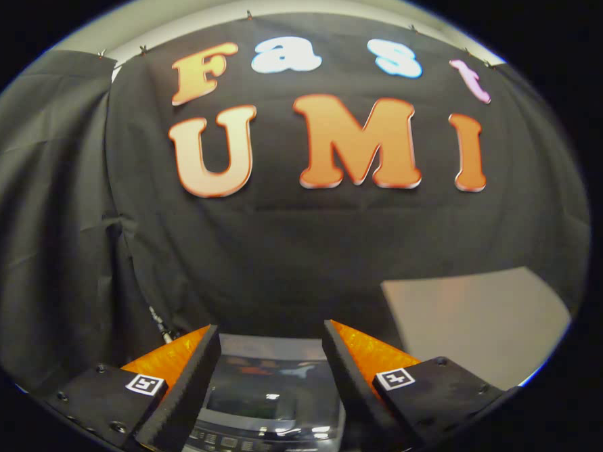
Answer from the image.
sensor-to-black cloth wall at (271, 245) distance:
67.9 centimetres
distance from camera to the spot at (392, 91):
52.7 centimetres
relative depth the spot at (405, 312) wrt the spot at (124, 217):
-38.7 centimetres
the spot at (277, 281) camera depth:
70.7 centimetres
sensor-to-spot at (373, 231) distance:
64.0 centimetres
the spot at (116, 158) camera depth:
58.2 centimetres
